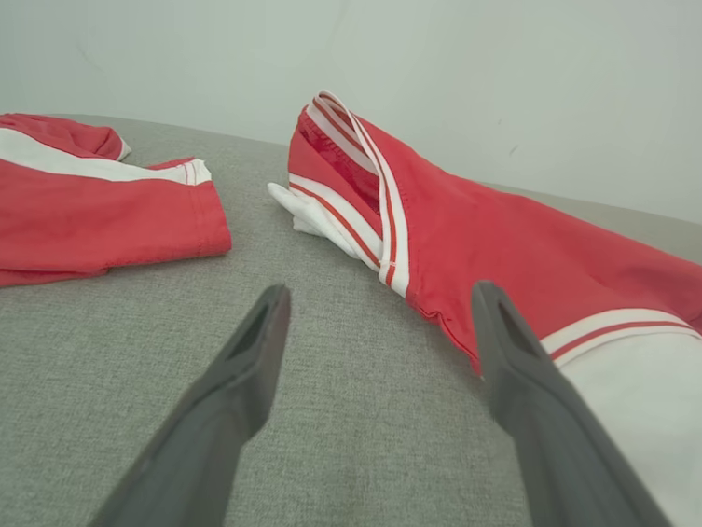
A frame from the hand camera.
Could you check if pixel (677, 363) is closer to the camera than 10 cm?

no

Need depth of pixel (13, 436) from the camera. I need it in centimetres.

18

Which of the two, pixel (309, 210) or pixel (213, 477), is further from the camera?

pixel (309, 210)

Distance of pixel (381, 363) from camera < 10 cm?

no

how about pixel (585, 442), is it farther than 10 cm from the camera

no

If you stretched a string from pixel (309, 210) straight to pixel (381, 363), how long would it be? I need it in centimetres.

11

